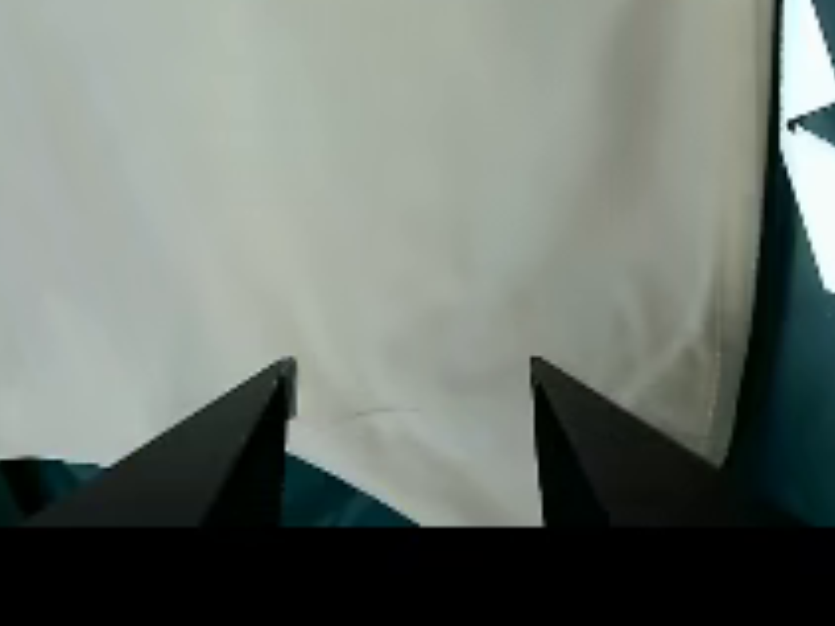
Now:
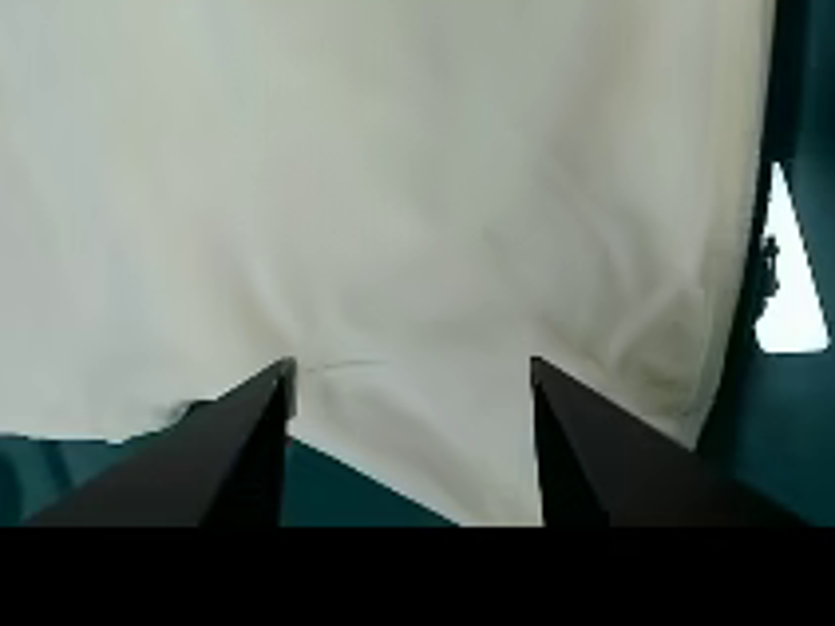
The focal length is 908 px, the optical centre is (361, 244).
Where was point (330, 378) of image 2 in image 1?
[378, 422]
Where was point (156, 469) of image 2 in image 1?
on the gripper
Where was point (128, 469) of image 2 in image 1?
on the gripper
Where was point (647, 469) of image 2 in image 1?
on the gripper
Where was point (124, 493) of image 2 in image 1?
on the gripper
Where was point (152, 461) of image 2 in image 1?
on the gripper
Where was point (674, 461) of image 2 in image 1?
on the gripper
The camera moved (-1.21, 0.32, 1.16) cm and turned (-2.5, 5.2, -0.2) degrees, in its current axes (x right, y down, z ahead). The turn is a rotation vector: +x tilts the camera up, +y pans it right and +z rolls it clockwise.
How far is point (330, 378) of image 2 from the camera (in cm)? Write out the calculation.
Match in image 1: (378, 422)
Lens distortion: small
Without the rotation = (378, 422) rotated by (2.5, -5.2, 0.2) degrees = (295, 381)
Shift in x = 295 − 330 = -35 px
Pixels from centre = 295 − 361 = -66 px
Depth = (focal length × move right − pixels from centre × move ahead) / shift = (908 × (-1.21) − (-66) × 1.16) / (-35) = (-1098.68 − (-76.56)) / (-35) = -1022.12 / (-35) = 29.2 cm
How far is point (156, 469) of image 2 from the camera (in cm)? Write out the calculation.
Match in image 1: it moves with the camera, so can't triangulate
Estimated depth ≈ 12.1 cm
